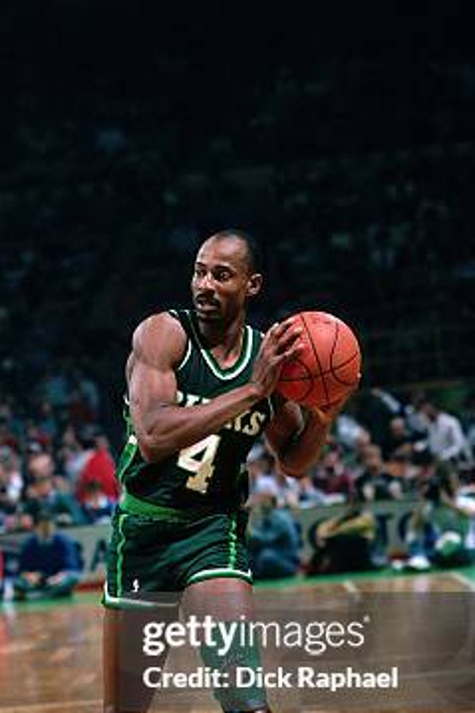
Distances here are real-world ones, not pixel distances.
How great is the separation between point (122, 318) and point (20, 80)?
740cm

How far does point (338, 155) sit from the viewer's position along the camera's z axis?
32.0m

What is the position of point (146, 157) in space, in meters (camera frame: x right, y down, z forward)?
(-1.67, -3.62, 32.43)

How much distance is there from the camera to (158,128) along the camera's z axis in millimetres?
33534

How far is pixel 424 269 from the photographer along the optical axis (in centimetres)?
2900

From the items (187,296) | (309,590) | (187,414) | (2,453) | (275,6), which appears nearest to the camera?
(187,414)

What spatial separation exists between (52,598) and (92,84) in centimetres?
1792

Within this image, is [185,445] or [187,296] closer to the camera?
[185,445]

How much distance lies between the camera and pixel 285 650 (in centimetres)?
1247

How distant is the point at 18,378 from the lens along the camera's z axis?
27.4 metres

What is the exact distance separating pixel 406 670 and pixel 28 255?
2151 cm

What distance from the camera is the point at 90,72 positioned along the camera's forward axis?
114ft

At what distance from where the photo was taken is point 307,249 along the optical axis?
29.9 metres

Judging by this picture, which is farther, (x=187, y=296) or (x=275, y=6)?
(x=275, y=6)

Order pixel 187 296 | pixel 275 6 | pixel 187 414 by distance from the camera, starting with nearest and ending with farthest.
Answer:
pixel 187 414
pixel 187 296
pixel 275 6

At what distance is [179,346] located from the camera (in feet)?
16.9

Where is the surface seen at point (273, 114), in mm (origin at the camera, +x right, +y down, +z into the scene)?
(660, -4482, 32980)

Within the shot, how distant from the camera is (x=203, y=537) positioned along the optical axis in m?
5.17

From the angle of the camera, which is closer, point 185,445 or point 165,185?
point 185,445

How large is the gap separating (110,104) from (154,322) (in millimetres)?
29708

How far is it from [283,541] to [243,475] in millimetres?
13343

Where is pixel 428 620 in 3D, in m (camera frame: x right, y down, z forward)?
(1.43, 1.99, 13.21)

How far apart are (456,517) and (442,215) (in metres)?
12.2
